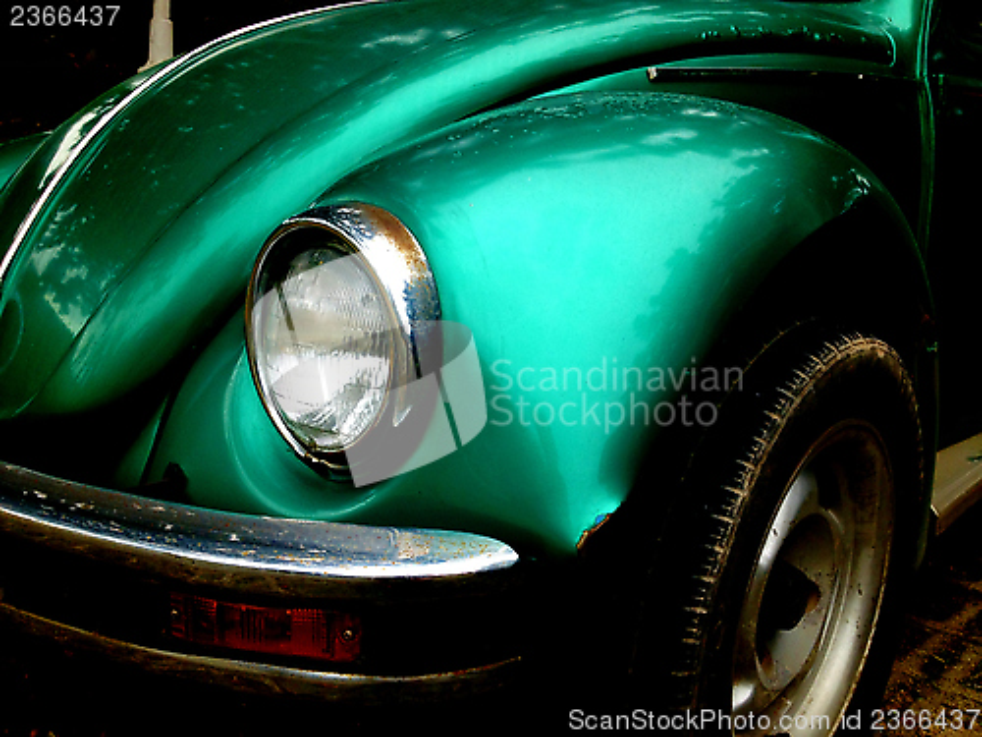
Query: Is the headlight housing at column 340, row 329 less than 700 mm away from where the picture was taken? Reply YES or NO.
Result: NO
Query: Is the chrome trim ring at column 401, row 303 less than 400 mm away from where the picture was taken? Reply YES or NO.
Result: NO
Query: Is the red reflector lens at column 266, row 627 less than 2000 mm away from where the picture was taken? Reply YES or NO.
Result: YES
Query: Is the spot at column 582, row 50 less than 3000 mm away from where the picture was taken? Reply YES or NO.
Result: YES
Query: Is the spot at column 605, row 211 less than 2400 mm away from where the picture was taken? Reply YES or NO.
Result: YES
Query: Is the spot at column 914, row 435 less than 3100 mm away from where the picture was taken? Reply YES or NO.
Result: YES
